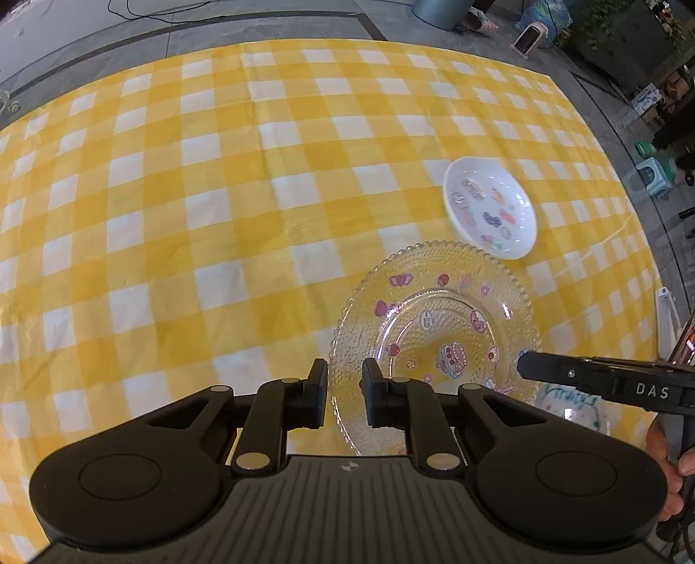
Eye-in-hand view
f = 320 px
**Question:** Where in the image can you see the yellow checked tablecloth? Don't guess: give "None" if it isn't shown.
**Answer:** (174, 195)

